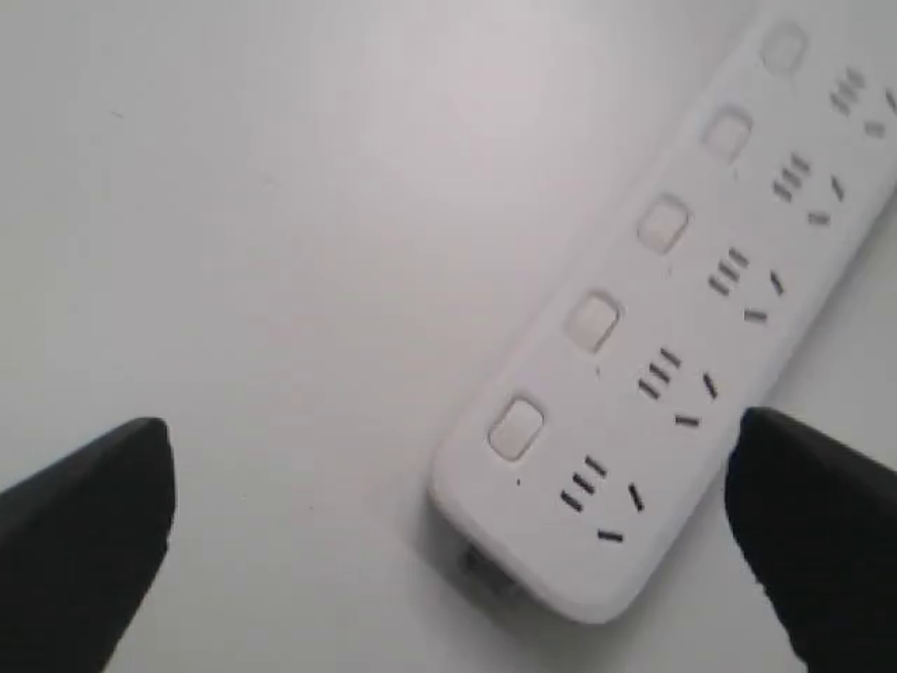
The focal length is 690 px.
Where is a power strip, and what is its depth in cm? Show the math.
Position in the image: (575, 468)
Edges: (599, 250), (775, 376)
Apparent span = √((775 - 599)² + (376 - 250)²) = 216 px
Physical span ≈ 6.7 cm
Distance from the camera = focal length · physical span / apparent span = 690 · 6.7 / 216 = 21.4 cm
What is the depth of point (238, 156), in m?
0.257
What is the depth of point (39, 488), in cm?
9.1
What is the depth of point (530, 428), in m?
0.209
